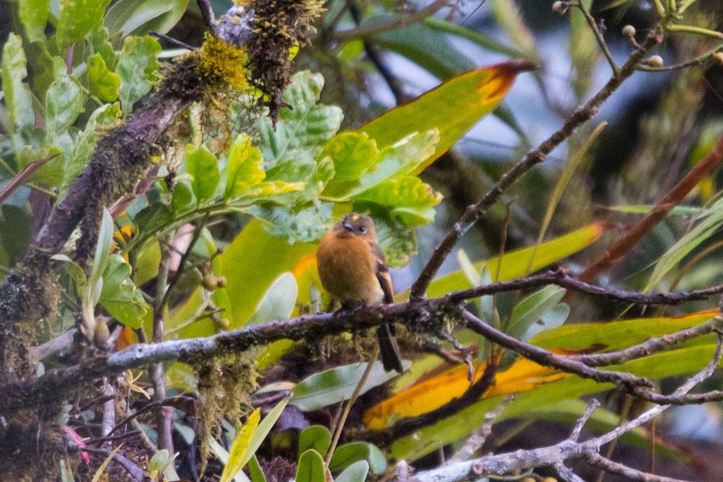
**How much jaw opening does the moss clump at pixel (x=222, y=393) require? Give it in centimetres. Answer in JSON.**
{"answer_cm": 3.7}

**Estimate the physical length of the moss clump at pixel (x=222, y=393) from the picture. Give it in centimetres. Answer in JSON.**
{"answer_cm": 8.7}

